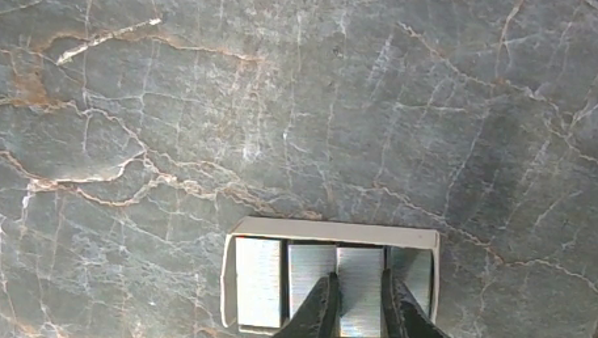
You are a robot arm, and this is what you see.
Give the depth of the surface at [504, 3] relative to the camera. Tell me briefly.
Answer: Roughly 13.5 centimetres from the viewpoint.
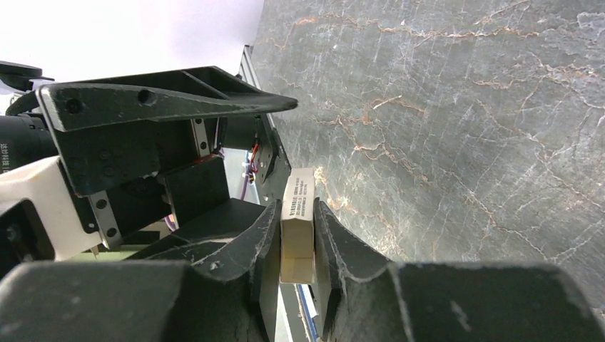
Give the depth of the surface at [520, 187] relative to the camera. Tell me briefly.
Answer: Roughly 14.4 centimetres from the viewpoint.
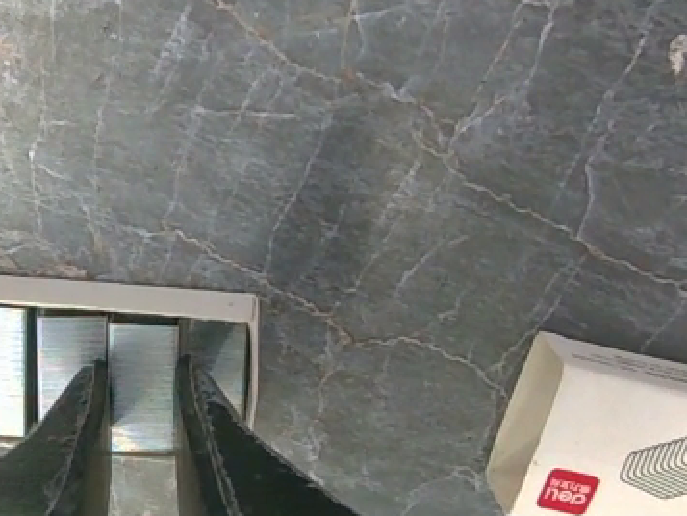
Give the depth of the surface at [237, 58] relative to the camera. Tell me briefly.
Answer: Roughly 14.3 centimetres from the viewpoint.
